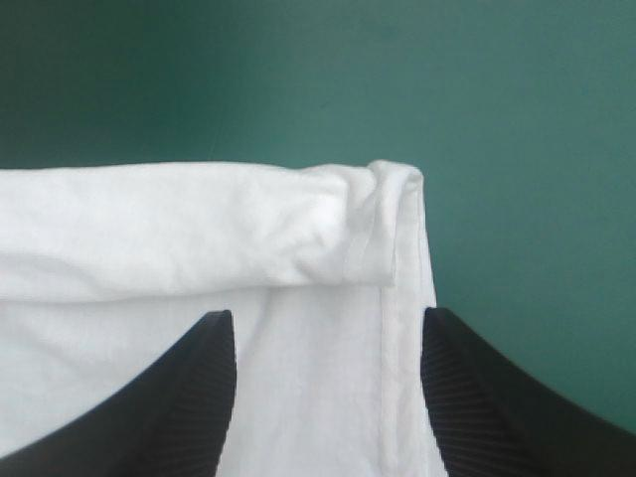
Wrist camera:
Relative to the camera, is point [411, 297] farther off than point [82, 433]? yes
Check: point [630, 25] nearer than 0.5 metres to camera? yes
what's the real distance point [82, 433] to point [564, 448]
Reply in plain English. It comes to 0.066 metres.
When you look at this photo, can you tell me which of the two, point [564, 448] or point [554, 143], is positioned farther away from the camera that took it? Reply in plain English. Point [554, 143] is more distant.
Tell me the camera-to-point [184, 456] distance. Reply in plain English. It's roughly 0.085 metres from the lens.
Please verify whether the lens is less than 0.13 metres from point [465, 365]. yes
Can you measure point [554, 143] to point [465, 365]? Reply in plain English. Around 0.167 metres.
